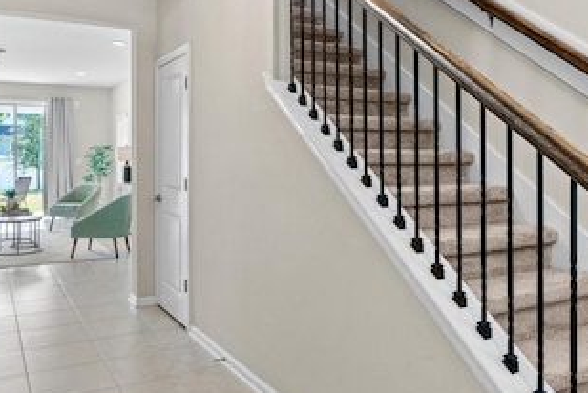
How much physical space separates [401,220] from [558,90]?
44.1 inches

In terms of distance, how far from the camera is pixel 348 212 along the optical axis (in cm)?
233

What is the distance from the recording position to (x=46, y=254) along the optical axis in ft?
23.1

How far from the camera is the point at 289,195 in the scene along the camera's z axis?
108 inches

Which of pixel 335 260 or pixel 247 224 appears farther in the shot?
pixel 247 224

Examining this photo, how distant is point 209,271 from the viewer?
369 cm

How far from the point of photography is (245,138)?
314 centimetres

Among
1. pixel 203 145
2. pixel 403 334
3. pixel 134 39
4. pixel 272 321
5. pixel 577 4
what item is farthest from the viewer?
pixel 134 39

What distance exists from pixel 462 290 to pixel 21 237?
8.21 meters

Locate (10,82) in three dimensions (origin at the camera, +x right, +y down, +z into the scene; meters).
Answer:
(-5.39, -2.17, 10.38)

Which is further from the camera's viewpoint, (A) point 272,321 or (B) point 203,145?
(B) point 203,145

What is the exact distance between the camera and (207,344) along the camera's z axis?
12.2ft

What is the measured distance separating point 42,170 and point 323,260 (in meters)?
10.0

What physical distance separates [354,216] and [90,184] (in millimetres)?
8815

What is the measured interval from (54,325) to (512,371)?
345 cm

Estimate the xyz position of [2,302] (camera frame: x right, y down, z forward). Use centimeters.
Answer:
(-247, 88, 478)

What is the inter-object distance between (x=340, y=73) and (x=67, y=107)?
29.2 ft

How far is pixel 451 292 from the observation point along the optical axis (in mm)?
1959

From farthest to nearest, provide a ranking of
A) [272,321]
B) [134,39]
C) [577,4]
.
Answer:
[134,39] > [272,321] > [577,4]

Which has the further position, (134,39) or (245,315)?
(134,39)

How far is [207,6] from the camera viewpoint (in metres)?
3.57

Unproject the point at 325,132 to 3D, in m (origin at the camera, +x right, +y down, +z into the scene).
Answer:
(0.14, -0.30, 2.57)

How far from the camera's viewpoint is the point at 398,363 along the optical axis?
212cm
